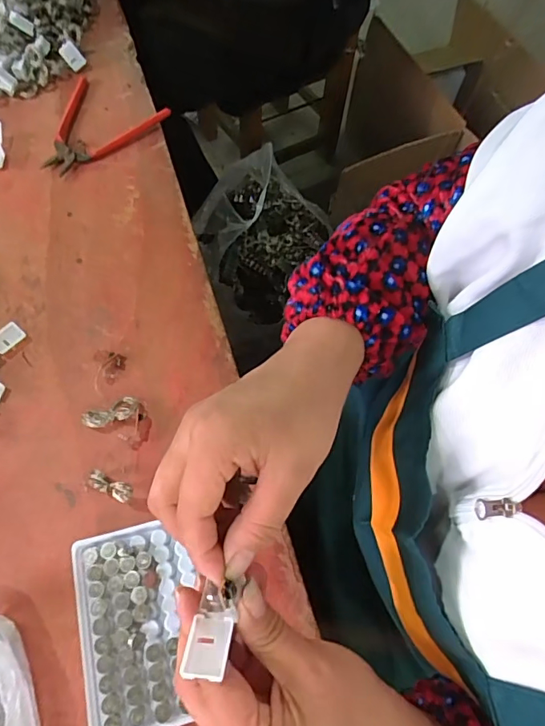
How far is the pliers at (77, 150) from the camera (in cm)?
53.9
